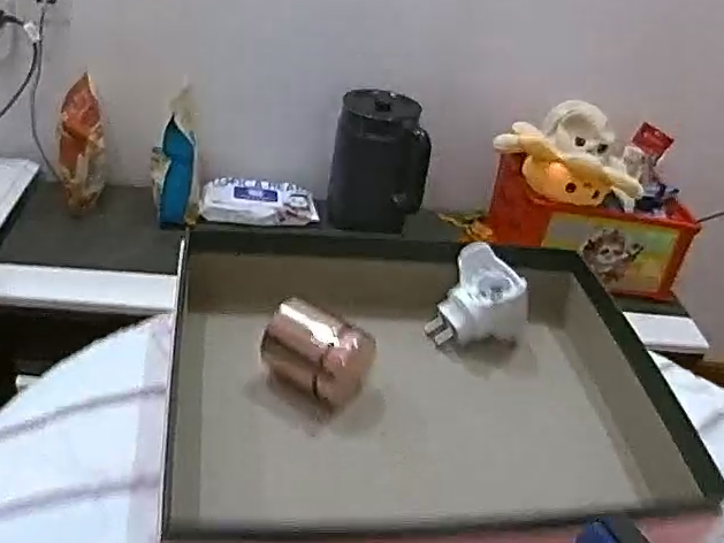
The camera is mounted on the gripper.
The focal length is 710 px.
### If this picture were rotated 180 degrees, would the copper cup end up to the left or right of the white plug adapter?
right

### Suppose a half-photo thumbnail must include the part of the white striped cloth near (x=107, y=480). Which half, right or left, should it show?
left

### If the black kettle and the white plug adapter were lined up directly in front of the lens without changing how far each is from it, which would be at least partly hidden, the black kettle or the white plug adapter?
the black kettle

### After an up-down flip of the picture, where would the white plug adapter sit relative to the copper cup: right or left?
right

